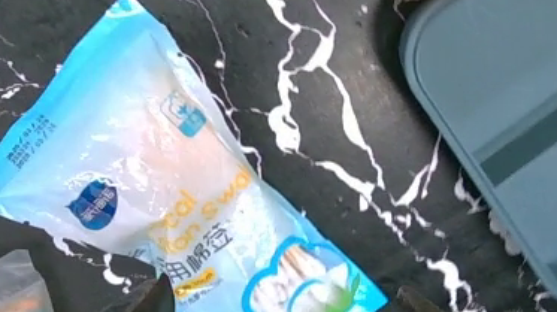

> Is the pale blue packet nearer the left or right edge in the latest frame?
left
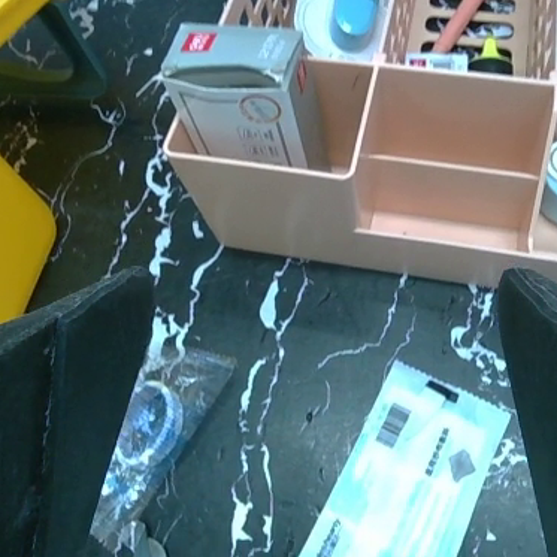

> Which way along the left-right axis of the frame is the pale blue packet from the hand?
right
